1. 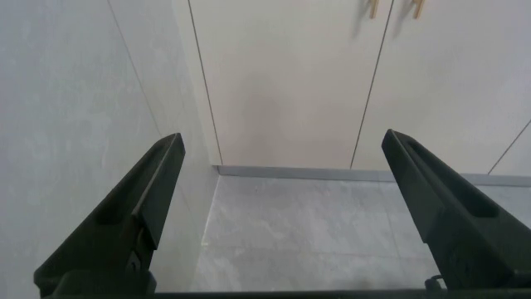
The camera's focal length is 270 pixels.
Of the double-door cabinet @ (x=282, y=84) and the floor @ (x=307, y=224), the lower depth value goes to the double-door cabinet.
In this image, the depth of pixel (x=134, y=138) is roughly 43.4 centimetres.
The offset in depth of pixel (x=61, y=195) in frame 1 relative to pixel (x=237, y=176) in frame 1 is -64.4 centimetres.
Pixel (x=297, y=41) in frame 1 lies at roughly 56.8 centimetres from the camera.
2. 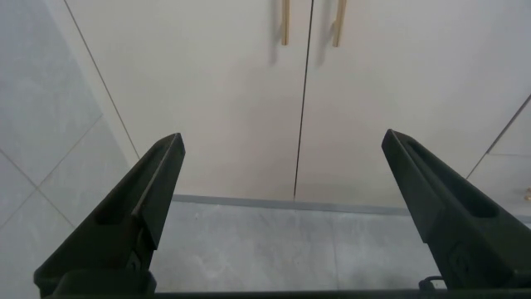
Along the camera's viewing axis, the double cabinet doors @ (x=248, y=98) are 52.3 centimetres out.
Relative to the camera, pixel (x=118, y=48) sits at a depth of 47.3 centimetres.
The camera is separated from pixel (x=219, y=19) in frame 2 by 42.3 centimetres.
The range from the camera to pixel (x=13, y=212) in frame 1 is 24.1 centimetres.
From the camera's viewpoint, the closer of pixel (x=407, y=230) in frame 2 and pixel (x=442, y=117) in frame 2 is pixel (x=442, y=117) in frame 2.
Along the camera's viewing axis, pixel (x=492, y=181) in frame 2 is 62.2 centimetres out.
